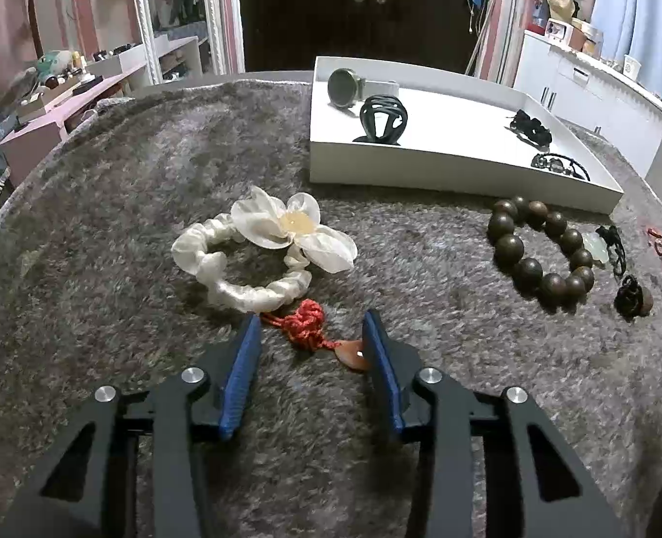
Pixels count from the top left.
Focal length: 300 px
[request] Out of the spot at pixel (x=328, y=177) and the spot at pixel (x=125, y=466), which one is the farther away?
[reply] spot at pixel (x=328, y=177)
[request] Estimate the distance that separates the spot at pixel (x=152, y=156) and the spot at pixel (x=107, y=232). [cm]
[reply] 9.5
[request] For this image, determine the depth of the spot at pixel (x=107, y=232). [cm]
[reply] 16.3
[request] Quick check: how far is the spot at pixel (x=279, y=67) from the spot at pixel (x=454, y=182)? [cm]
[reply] 174.9
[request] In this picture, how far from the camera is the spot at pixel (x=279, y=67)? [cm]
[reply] 147.8
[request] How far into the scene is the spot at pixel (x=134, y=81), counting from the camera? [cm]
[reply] 108.4
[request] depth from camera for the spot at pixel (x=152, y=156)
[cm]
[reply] 21.9
